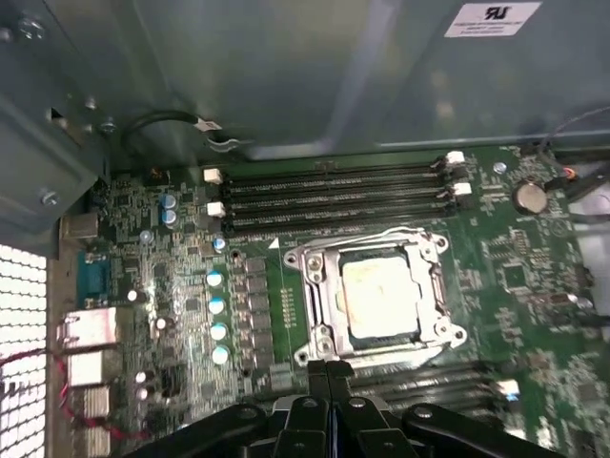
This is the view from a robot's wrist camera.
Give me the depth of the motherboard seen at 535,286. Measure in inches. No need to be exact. ~9 inches.
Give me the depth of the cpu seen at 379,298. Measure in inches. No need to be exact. ~9 inches.
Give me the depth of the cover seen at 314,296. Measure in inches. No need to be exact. ~9 inches.
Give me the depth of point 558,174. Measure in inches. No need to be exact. ~10 inches.
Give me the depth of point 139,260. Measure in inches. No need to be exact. ~8 inches.
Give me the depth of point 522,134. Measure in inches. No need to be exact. ~10 inches.
